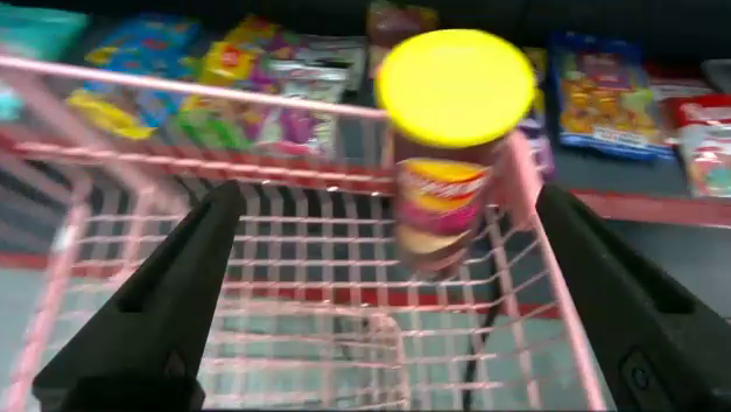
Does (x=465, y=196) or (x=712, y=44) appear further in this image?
(x=712, y=44)

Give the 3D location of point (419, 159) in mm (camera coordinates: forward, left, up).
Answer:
(196, -28, 24)

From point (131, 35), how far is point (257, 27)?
20.0 centimetres

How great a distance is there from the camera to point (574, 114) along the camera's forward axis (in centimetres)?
55.0

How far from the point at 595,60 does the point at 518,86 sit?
1.826ft

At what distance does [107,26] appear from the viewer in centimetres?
62.9

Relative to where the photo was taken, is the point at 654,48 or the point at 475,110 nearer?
the point at 475,110

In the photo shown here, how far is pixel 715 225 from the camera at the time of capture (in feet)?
1.838

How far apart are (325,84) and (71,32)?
0.430 meters

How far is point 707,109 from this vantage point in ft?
1.844

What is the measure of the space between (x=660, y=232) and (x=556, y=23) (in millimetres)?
377

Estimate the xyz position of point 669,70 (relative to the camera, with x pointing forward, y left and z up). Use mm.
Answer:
(653, -528, 234)

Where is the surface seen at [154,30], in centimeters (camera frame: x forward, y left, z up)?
(61.4, 34.2, 28.4)

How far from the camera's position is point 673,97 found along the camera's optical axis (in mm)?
596

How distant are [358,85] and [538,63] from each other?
29.8 centimetres

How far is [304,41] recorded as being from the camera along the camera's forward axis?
2.050 ft

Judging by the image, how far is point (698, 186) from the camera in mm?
535

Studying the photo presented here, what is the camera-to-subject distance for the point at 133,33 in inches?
23.99

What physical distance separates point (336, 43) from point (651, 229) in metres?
0.587

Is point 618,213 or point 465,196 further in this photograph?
point 618,213

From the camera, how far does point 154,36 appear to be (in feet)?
1.994
